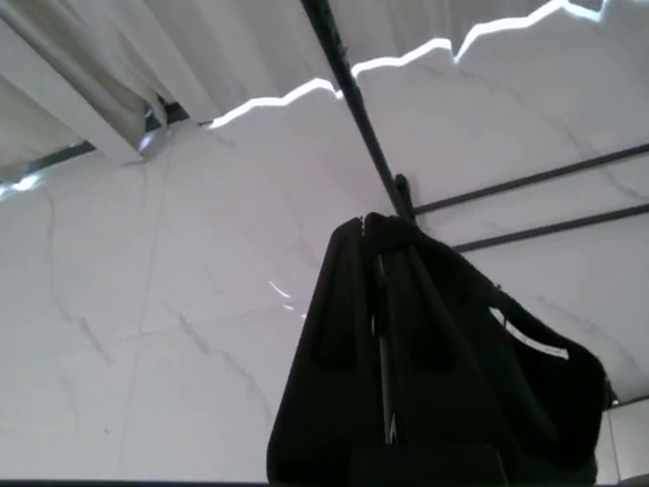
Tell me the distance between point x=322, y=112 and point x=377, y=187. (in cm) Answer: Close to 40.0 cm.
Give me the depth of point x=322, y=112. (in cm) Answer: It's roughly 152.3 cm from the lens.
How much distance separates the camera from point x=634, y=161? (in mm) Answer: About 1070 mm from the camera.
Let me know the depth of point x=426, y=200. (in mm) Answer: Estimated at 1222 mm.
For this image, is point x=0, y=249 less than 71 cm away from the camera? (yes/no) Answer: No
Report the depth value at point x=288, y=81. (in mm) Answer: Approximately 1585 mm.
